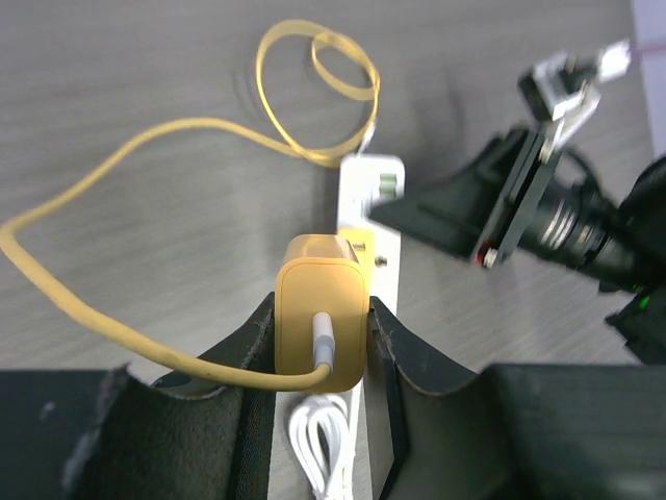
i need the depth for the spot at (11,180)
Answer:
24.7 cm.
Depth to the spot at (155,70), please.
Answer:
27.7 cm.
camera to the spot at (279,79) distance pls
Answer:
31.3 cm.
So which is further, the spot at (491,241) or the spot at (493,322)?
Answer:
The spot at (493,322).
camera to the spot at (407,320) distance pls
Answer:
36.8 cm.
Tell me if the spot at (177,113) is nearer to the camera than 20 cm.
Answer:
No.
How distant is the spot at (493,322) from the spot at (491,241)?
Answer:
15.7 cm.
